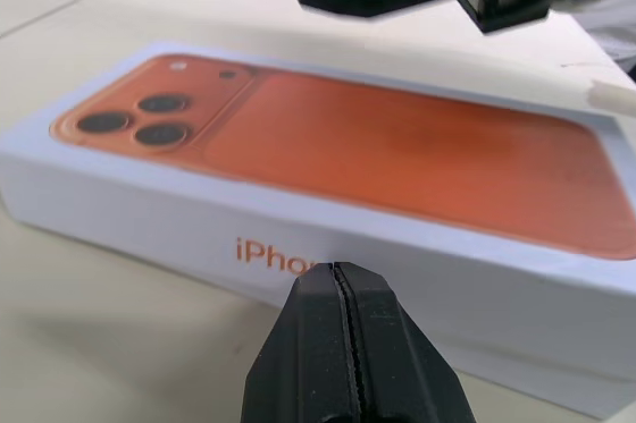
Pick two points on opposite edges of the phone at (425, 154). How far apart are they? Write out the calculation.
True size ≈ 15.5 cm
Opposite edges: (107, 87), (625, 197)
Size in pixels = √((625 − 107)² + (197 − 87)²) = 530 px
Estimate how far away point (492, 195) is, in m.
0.107
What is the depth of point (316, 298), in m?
0.074
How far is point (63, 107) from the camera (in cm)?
13.3
